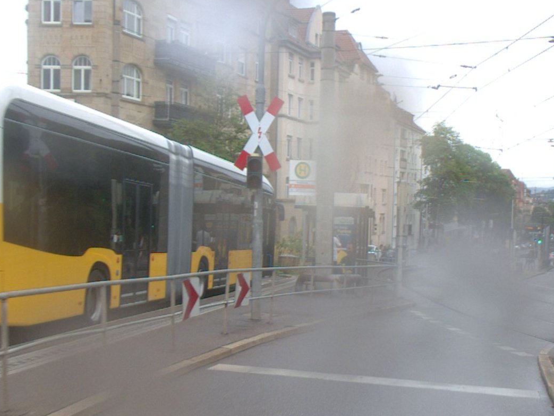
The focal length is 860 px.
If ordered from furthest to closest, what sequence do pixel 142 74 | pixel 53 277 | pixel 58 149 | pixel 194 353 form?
1. pixel 142 74
2. pixel 58 149
3. pixel 53 277
4. pixel 194 353

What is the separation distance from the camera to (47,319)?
454 inches

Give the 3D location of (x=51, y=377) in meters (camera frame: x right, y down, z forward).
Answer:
(-2.25, 1.62, 8.53)

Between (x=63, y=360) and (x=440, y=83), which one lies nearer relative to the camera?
(x=63, y=360)

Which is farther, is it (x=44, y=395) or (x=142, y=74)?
(x=142, y=74)

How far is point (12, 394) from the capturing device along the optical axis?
23.9 ft

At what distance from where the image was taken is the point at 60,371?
8837mm

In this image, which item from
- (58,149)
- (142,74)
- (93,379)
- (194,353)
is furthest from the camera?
(142,74)

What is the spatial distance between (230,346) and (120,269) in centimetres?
329

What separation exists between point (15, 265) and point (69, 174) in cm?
525

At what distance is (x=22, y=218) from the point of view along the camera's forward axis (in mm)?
10418

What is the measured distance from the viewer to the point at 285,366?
1086 cm

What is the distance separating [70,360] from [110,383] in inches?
58.4

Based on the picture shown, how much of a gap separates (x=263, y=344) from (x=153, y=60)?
127 ft

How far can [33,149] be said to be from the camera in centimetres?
1573

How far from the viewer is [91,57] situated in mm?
44751

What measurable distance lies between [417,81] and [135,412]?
16.7 m

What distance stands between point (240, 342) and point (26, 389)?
473cm

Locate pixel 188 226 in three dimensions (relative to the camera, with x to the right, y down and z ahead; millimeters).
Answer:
(-1836, 364, 17816)

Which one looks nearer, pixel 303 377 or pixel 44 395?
pixel 44 395

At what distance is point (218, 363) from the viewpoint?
35.5 feet

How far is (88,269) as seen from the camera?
504 inches

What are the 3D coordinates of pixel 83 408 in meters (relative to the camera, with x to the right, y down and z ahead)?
(-1.63, 1.61, 7.16)
